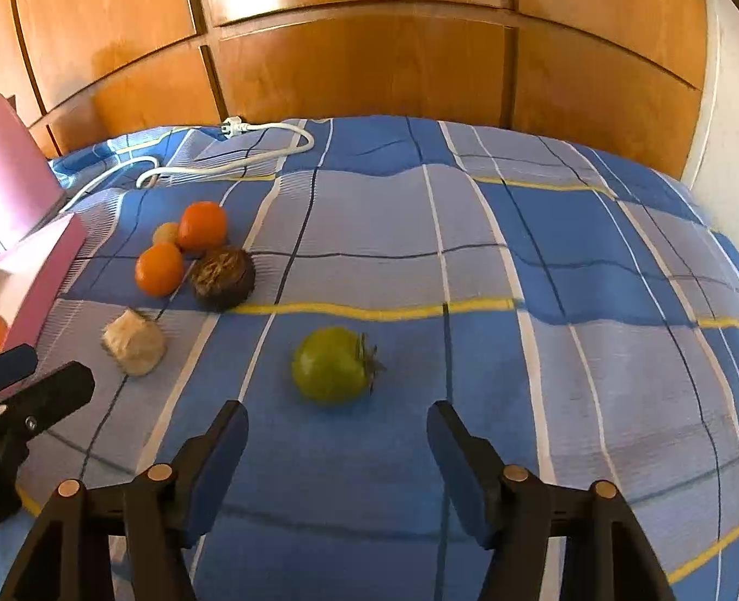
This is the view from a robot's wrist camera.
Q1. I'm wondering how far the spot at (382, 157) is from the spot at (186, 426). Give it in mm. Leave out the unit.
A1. 266

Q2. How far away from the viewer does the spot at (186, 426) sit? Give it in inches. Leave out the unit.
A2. 5

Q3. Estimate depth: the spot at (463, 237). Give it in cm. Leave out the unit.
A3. 21

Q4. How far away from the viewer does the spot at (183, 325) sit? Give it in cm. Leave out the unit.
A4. 17

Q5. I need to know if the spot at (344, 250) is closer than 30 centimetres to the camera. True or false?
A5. true

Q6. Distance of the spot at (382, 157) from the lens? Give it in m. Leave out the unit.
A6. 0.29

